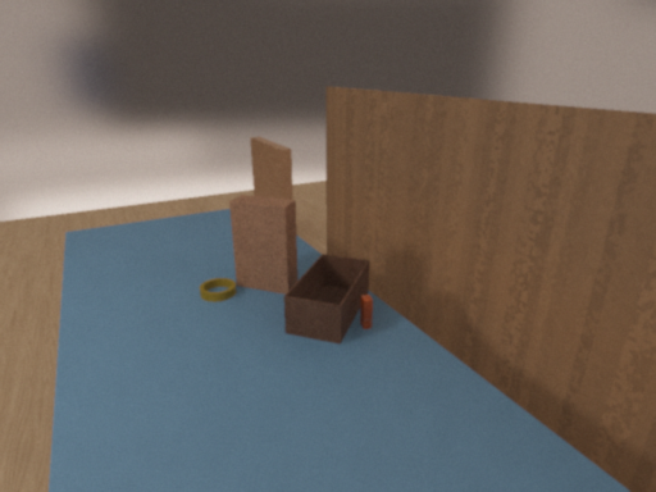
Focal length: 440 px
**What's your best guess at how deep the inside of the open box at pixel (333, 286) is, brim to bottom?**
9.5 centimeters

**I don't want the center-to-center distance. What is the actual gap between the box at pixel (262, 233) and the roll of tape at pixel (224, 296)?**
1.3 centimeters

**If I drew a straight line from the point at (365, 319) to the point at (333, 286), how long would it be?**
22.7 centimeters

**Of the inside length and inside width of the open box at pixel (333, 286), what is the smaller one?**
12.8 centimeters

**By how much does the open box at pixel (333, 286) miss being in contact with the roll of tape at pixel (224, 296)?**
20.8 centimeters

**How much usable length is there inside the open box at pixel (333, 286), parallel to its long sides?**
25.2 centimeters

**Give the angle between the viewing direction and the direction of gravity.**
68 deg

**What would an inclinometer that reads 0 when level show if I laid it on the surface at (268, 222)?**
90 deg

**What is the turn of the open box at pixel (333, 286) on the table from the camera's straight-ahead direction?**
19 deg

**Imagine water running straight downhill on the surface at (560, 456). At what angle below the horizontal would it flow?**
0 deg

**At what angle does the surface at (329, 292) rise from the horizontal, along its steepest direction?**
1 deg

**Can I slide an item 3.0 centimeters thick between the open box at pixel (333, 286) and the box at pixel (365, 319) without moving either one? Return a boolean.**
false

